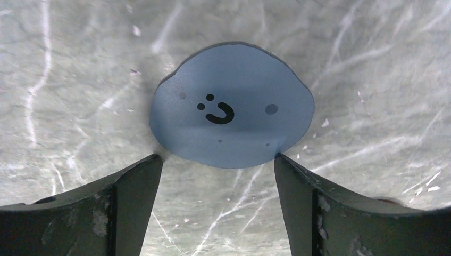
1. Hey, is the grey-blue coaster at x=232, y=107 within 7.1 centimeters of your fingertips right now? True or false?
true
